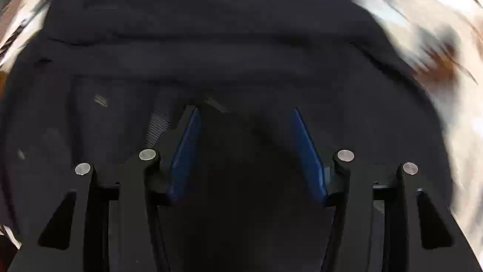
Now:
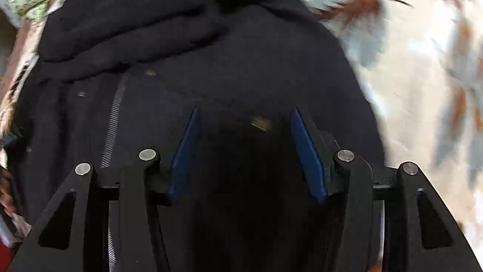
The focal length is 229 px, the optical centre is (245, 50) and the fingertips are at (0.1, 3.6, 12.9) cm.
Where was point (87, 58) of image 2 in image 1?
[116, 55]
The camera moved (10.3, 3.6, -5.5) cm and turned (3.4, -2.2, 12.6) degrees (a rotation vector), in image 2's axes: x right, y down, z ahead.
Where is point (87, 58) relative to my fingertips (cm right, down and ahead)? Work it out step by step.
Match in image 1: (116, 55)
Lens distortion: too large to triangulate
Depth by eye: about 26.9 cm
Right of the camera: about -22.3 cm
Down from the camera: about 1.0 cm
Offset = (right, down, depth) - fingertips = (-22.3, 1.0, 26.9) - (0.1, 3.6, 12.9) = (-22.4, -2.6, 14.0) cm
If I closed now, would that point be between the fingertips? no
